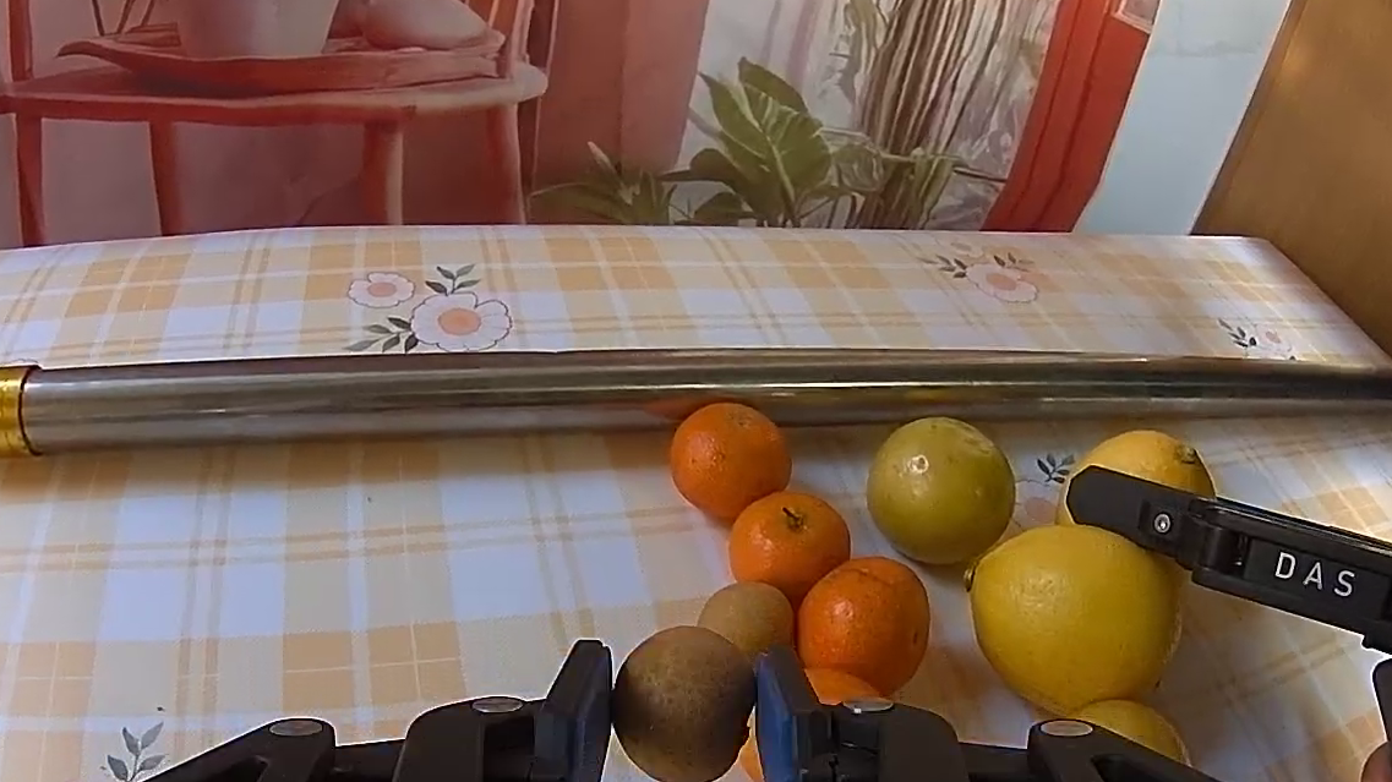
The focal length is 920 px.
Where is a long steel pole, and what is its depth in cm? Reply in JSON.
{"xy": [694, 389], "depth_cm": 29.6}
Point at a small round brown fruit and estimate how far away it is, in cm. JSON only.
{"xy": [683, 707], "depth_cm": 12.9}
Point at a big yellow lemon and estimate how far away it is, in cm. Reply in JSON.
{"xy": [1073, 616], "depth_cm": 22.3}
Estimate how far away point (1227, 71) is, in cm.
90.9
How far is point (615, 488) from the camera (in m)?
0.289
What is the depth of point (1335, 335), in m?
0.483
